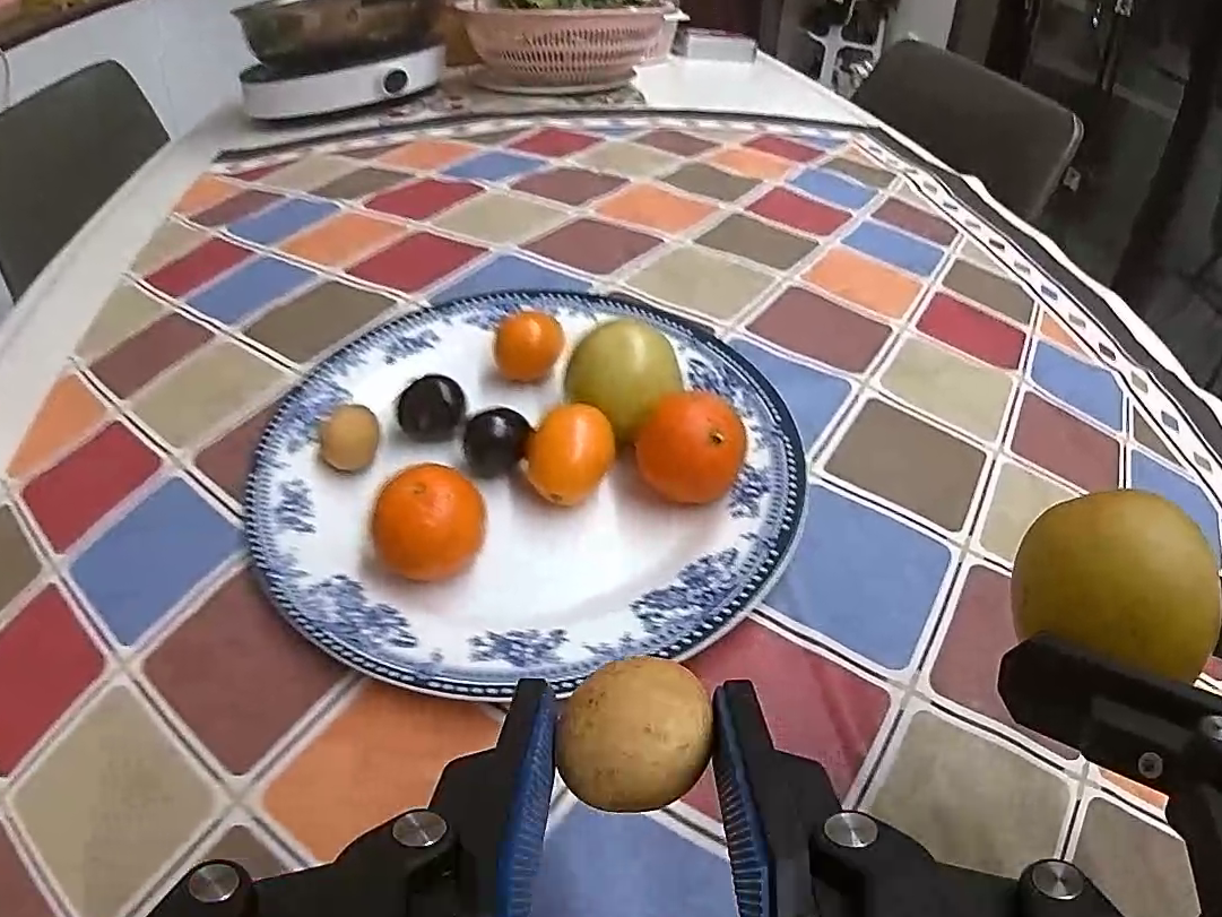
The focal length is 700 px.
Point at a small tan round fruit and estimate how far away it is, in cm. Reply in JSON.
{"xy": [633, 735], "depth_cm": 10.8}
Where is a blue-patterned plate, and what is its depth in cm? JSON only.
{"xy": [371, 628], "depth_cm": 20.6}
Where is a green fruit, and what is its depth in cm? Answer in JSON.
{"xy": [625, 373], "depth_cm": 25.6}
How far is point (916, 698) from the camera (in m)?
0.213
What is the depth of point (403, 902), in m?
0.068
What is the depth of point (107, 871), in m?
0.149
